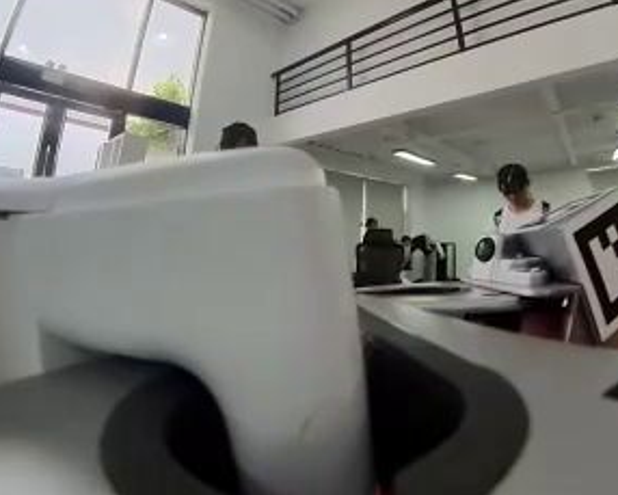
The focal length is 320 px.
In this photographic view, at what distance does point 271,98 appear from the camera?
467.0 cm

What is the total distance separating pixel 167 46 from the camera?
3.619 metres

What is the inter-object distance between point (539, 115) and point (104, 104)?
5.227 m

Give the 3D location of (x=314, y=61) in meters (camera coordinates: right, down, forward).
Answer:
(0.108, -2.603, 4.087)

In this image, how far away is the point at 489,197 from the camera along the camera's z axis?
19.094 ft

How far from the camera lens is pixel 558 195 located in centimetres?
530.6

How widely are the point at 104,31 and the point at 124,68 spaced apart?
55.8 cm

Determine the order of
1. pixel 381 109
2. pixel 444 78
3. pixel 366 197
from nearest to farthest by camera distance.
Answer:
pixel 444 78 → pixel 381 109 → pixel 366 197

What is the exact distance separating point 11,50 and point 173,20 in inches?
87.75

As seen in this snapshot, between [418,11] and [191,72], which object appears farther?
[191,72]

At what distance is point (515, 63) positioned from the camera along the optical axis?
231.2 cm

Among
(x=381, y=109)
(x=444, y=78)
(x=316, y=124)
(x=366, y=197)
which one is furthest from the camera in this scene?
(x=366, y=197)

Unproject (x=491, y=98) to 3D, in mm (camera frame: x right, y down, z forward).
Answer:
(1741, -1286, 2614)

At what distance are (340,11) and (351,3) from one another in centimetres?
20.8

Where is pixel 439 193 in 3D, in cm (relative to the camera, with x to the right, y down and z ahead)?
(272.4, -102.5, 654.5)

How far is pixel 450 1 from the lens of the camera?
263.3 centimetres

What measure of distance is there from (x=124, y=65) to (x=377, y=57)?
127.88 inches

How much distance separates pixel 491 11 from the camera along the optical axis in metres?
2.407

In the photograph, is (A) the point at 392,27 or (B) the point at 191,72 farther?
(B) the point at 191,72

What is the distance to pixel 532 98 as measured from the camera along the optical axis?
8.982ft

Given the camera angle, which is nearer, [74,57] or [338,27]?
[74,57]

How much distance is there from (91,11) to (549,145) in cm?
679.5

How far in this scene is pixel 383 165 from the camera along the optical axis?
21.030 ft
